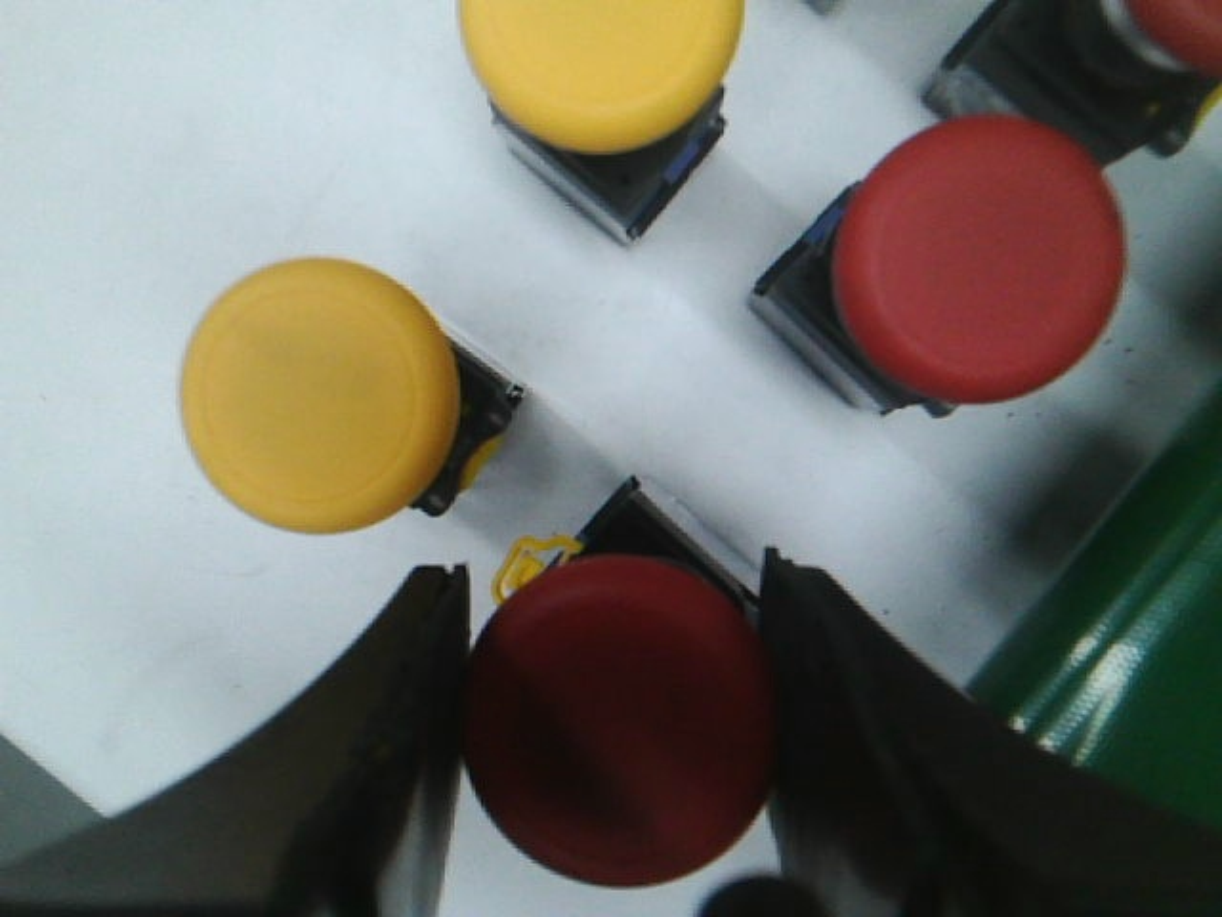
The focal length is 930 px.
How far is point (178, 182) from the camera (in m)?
0.202
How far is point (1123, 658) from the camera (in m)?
0.134
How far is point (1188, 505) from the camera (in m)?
0.135
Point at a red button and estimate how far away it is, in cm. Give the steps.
Pixel: (621, 736)
Endpoints: (466, 721), (772, 721)
Apparent size = 772 − 466 = 306 px
Physical size ≈ 3.6 cm
Distance = focal length × physical size ÷ apparent size = 930 × 3.6 ÷ 306 = 10.9 cm
